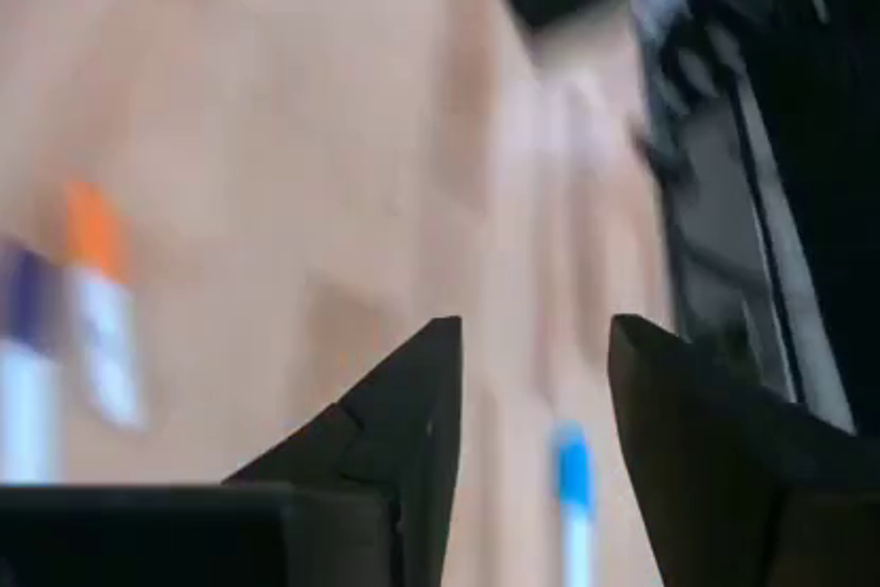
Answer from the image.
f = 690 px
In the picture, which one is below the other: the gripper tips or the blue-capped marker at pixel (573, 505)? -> The blue-capped marker at pixel (573, 505) appears below the gripper tips in the picture.
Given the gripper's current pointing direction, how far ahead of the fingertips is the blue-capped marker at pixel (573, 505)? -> About 16.1 centimeters, forward only.
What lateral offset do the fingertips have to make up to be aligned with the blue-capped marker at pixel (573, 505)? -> Best guess: 3.3 centimeters right.
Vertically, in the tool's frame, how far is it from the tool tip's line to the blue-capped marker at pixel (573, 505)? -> Approximately 17.5 centimeters down.
